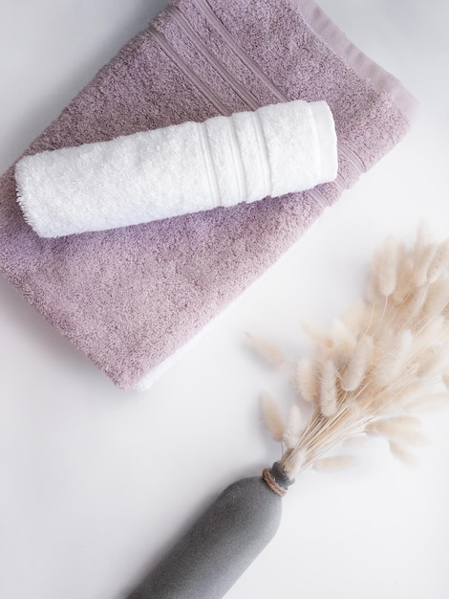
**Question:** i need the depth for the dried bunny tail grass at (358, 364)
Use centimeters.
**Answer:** around 80.7 cm

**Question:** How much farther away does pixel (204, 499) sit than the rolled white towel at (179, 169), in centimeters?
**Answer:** around 11.8 cm

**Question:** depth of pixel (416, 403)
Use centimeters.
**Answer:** around 82.9 cm

